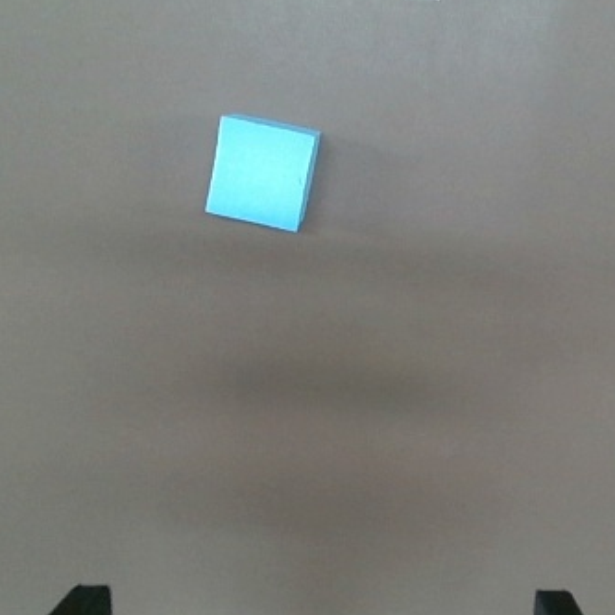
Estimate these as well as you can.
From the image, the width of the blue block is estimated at 0.062 meters.
